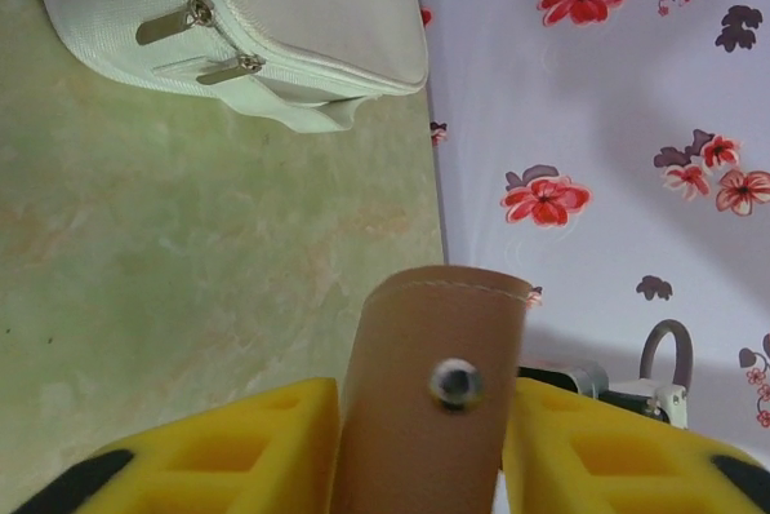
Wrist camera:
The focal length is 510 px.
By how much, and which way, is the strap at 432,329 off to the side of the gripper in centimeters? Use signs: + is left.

-0.2

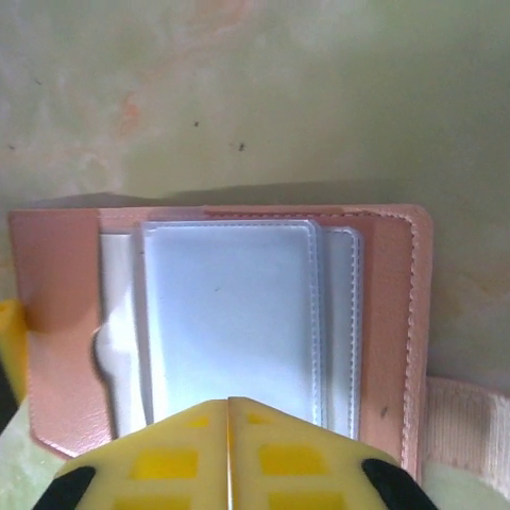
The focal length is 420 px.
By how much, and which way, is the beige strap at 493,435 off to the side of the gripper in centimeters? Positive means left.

-6.2

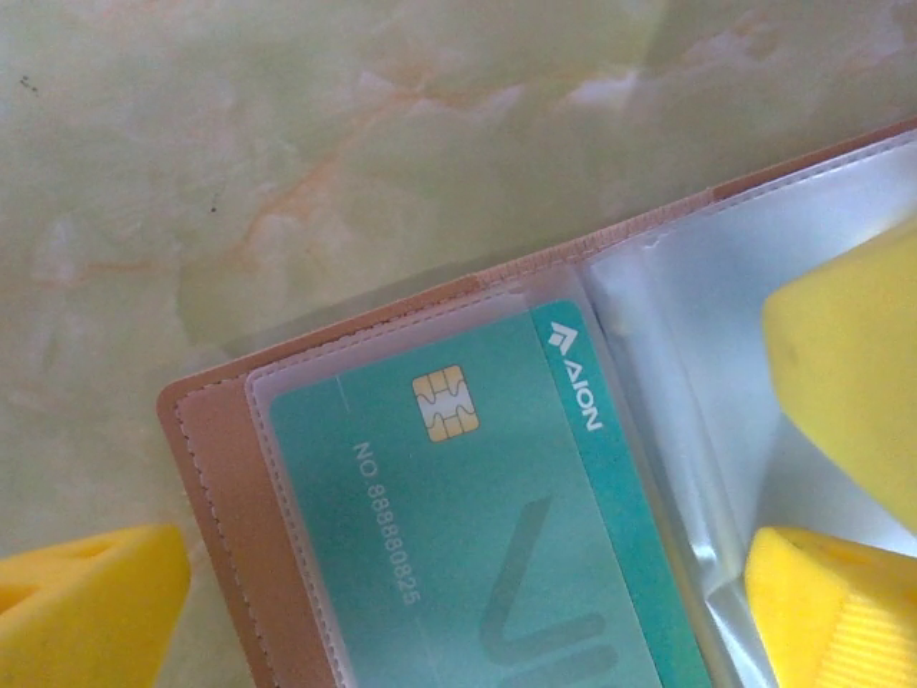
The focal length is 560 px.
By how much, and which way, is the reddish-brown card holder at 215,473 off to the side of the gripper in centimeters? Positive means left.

4.4

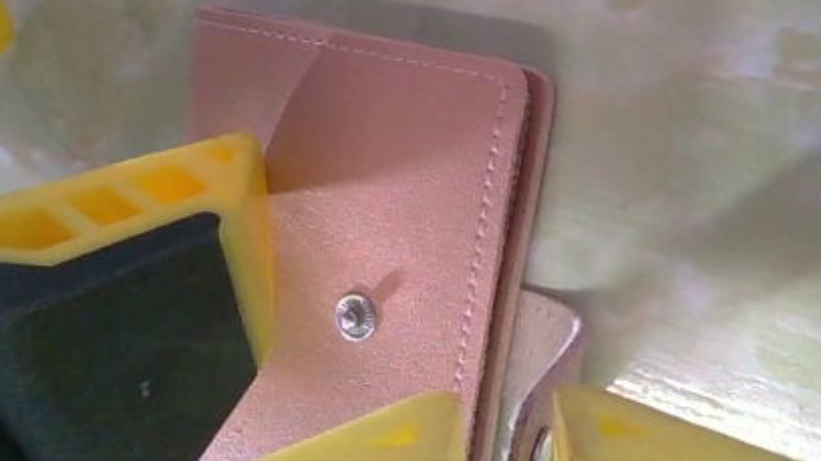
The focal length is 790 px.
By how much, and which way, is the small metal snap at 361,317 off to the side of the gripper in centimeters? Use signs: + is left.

2.8

